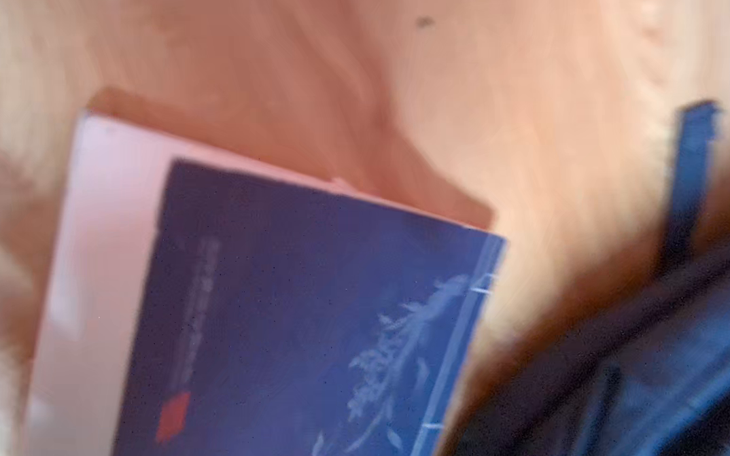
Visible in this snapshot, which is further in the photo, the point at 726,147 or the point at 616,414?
the point at 726,147

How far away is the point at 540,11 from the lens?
6.14 inches

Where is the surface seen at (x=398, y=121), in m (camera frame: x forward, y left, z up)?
(0.138, -0.009, 0.029)

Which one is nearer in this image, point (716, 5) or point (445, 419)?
point (445, 419)

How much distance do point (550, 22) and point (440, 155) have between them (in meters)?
0.056

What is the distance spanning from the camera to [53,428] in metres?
0.105

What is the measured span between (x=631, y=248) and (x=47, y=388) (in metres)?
0.230

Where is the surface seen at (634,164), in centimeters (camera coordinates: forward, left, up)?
(20.4, -11.1, 2.4)

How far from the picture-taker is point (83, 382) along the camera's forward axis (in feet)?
0.348

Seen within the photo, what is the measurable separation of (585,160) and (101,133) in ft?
0.551

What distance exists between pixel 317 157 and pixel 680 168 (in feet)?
0.592

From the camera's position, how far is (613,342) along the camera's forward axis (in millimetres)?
179

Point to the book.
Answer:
(285, 391)

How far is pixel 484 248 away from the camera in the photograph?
0.163 meters

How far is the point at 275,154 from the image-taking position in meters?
0.120

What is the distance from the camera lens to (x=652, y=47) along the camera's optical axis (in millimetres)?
191

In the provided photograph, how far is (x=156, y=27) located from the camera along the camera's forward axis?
9.9 cm

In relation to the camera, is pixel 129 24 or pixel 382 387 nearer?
pixel 129 24
